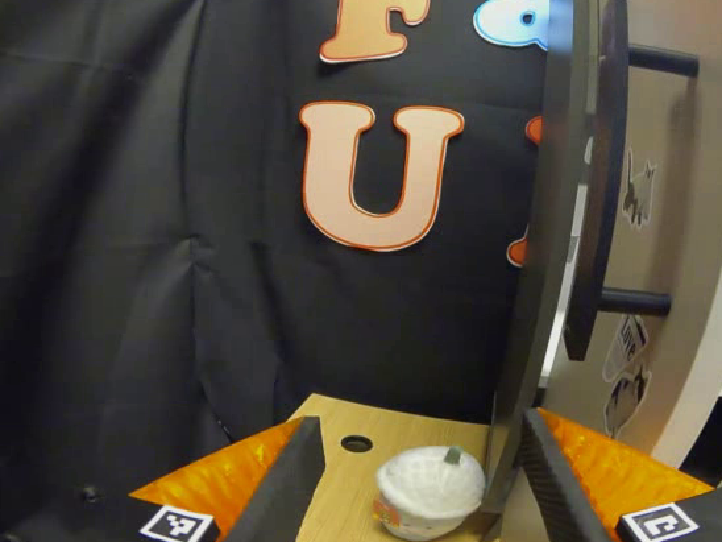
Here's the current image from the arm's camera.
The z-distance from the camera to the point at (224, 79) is 830 millimetres.
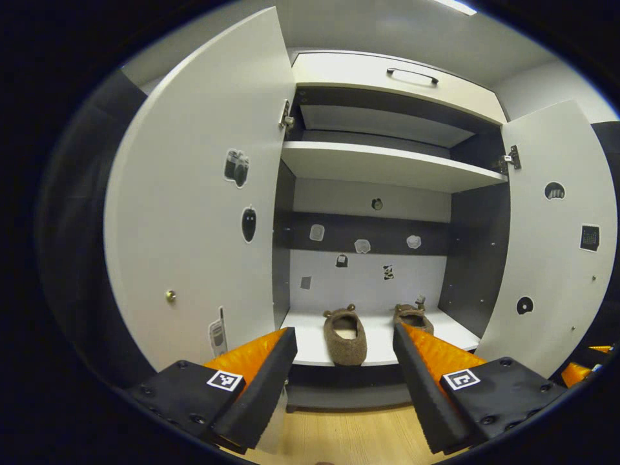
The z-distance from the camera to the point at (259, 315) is 297 millimetres.
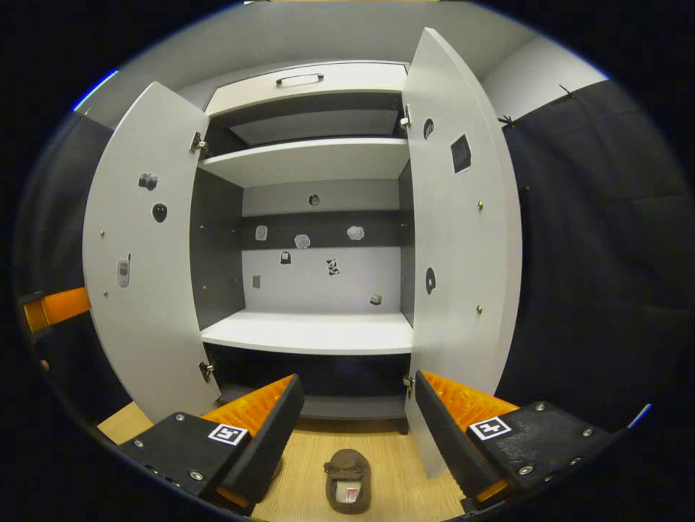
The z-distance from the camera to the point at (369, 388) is 545 millimetres.
